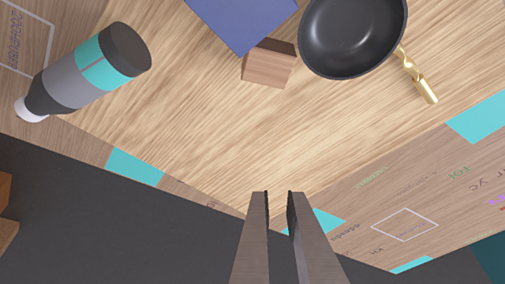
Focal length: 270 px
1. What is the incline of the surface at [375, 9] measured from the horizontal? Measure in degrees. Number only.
22
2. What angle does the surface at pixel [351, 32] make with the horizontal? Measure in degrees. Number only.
0
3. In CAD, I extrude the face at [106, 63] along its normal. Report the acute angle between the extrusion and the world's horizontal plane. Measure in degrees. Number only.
82
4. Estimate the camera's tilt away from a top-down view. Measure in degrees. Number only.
42
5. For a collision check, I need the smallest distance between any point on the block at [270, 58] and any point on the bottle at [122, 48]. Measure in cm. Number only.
9.0
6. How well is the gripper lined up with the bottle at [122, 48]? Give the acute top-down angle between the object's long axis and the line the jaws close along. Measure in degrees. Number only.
28
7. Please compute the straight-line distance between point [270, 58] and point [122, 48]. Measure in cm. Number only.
13.3
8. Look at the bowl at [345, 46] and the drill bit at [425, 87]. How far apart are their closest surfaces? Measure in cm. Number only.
1.3
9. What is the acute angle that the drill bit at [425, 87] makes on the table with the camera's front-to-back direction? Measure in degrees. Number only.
45
